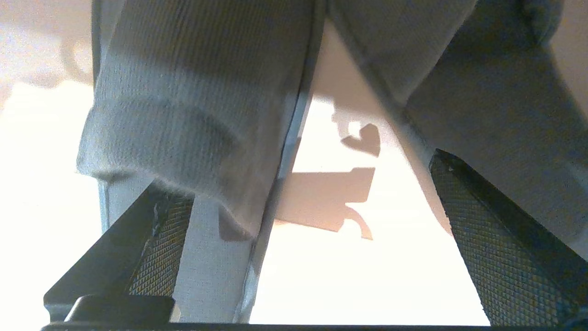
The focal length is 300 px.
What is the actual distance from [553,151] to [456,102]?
5.7cm

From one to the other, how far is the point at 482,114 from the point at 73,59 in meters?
0.200

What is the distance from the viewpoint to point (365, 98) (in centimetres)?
14.5

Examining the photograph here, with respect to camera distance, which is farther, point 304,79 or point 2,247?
point 2,247

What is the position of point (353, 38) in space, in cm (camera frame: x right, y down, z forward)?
(2.7, -6.0, 13.9)

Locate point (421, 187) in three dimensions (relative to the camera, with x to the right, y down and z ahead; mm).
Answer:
(66, 11, 156)

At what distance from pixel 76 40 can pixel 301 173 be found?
4.98 inches

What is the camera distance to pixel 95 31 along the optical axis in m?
0.138

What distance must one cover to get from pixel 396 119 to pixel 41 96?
0.577ft

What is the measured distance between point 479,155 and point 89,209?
0.257m

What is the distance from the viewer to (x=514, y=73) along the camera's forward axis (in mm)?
140

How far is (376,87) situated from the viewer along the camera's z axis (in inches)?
5.68

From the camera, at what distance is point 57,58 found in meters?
0.141

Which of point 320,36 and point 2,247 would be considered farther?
point 2,247

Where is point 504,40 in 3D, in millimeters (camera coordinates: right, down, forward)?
(99, -60, 139)

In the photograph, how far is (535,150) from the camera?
0.146 m

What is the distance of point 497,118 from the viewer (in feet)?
0.470

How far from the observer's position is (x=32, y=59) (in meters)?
0.141

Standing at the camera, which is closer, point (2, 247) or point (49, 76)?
point (49, 76)

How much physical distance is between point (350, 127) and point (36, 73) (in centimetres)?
15.6

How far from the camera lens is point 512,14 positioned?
0.457ft
